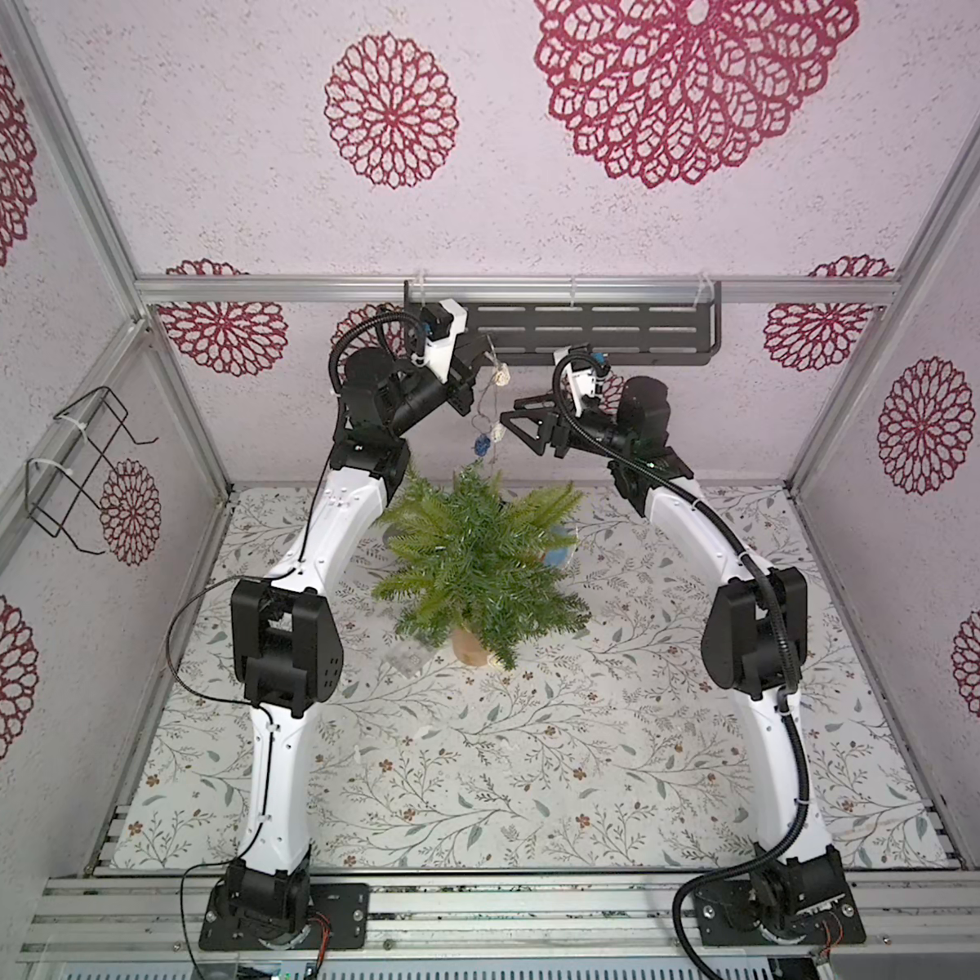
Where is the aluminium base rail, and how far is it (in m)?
(80, 914), 0.768 m
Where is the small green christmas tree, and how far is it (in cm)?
(474, 570), 75.1 cm
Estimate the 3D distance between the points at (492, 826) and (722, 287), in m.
0.858
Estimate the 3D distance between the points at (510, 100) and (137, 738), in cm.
106.0
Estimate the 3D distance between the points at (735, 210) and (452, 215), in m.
0.408
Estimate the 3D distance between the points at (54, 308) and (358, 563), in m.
0.575
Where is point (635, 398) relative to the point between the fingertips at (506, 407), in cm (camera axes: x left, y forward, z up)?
-15.7, -12.0, -1.4
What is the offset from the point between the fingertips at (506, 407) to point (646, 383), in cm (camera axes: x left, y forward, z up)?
-17.4, -10.5, 0.8
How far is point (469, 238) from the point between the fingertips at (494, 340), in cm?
21.3
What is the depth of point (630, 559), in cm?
112.2
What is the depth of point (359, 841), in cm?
81.7
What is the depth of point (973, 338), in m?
0.841
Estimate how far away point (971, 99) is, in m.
0.773
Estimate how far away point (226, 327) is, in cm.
101.2
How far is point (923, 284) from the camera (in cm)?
92.6
